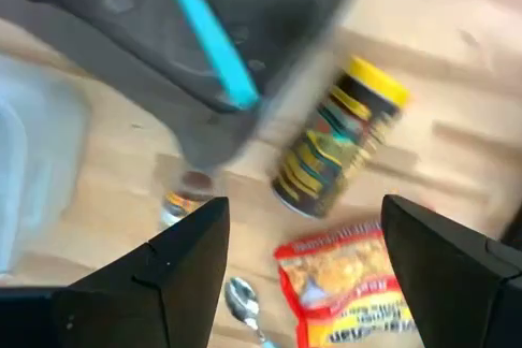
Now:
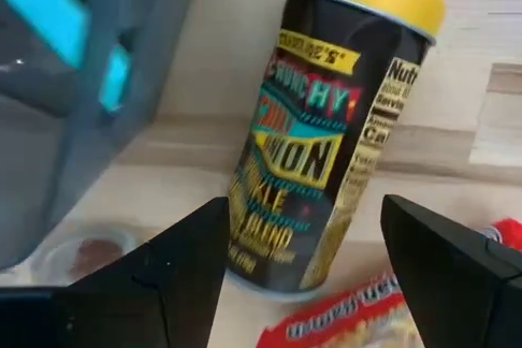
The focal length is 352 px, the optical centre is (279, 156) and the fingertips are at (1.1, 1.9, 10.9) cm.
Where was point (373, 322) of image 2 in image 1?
[345, 246]
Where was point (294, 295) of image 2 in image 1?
[312, 215]
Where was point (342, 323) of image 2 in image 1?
[327, 245]
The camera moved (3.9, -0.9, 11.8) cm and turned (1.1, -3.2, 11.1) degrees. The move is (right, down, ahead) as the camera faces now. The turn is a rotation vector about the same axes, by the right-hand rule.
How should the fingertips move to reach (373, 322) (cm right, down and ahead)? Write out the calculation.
Match in image 1: (345, 246)
Lens distortion: small
Corrected for the turn = (345, 246) rotated by (-1.1, 3.2, -11.1) degrees = (383, 238)
Shift in y = 238 - 322 = -84 px
Pixels from centre = 238 - 156 = 82 px
Depth = (focal length · move down - pixels from centre · move ahead) / shift = (352 · (-0.9) - 82 · 11.8) / (-84) = (-316.8 - 967.6) / (-84) = -1284.4 / (-84) = 15.3 cm
Right of the camera = (x - centre x) · depth / focal length = (373 - 279) · 15.3 / 352 = 4.1 cm
Down from the camera = (y - centre y) · depth / focal length = (322 - 156) · 15.3 / 352 = 7.2 cm
From the fingertips = (right, down, depth) - fingertips = (4.1, 7.2, 15.3) - (1.1, 1.9, 10.9) = (3.0, 5.3, 4.4) cm
If I closed now, would that point be between the fingertips? no
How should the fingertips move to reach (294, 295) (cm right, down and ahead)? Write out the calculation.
Match in image 1: (312, 215)
Lens distortion: small
Corrected for the turn = (312, 215) rotated by (-1.1, 3.2, -11.1) degrees = (344, 213)
Shift in y = 213 - 295 = -82 px
Pixels from centre = 213 - 156 = 57 px
Depth = (focal length · move down - pixels from centre · move ahead) / shift = (352 · (-0.9) - 57 · 11.8) / (-82) = (-316.8 - 672.6) / (-82) = -989.4 / (-82) = 12.1 cm
Right of the camera = (x - centre x) · depth / focal length = (294 - 279) · 12.1 / 352 = 0.5 cm
Down from the camera = (y - centre y) · depth / focal length = (295 - 156) · 12.1 / 352 = 4.8 cm
From the fingertips = (right, down, depth) - fingertips = (0.5, 4.8, 12.1) - (1.1, 1.9, 10.9) = (-0.6, 2.9, 1.2) cm
If I closed now, would that point be between the fingertips? no
